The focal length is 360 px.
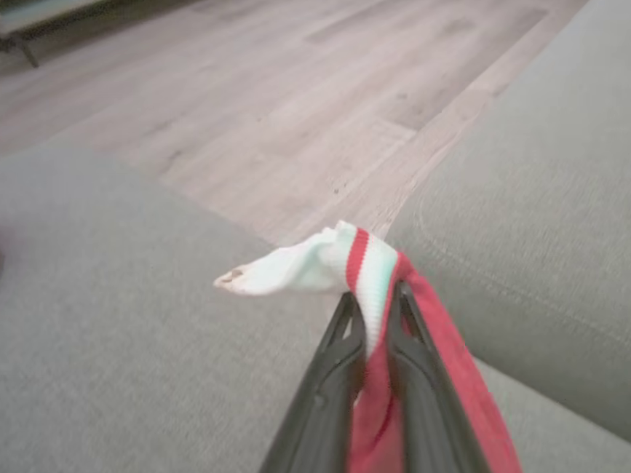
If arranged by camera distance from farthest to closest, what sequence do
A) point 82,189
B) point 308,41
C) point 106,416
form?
point 308,41 → point 82,189 → point 106,416

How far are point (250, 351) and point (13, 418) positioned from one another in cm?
13.2

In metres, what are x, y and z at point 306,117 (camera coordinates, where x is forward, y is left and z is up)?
(1.125, 0.025, 0.357)

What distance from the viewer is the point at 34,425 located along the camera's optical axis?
0.206 meters

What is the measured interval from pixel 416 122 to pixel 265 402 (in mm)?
999

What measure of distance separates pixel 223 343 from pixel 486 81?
4.125 ft

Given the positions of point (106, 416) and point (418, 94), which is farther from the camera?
point (418, 94)

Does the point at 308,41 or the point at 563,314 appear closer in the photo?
the point at 563,314

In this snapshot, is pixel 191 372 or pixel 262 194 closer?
pixel 191 372

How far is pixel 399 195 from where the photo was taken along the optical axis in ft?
2.795

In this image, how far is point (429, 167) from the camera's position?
902mm

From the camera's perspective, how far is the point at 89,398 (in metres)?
0.213

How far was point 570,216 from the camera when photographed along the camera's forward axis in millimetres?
285

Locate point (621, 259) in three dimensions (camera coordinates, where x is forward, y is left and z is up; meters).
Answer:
(0.252, -0.246, -0.017)

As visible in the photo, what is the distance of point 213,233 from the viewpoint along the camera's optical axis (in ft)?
1.090

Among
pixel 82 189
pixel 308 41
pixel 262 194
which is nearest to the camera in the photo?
pixel 82 189

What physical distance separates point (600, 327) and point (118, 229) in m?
0.395

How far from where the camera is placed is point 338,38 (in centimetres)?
148.9

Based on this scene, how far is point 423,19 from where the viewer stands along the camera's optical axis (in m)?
1.555

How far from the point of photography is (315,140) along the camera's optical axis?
3.420 ft

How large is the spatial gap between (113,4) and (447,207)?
2.292 metres

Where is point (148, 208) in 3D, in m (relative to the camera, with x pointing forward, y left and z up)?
(0.357, 0.151, 0.025)

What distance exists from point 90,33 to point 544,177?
206.6 cm
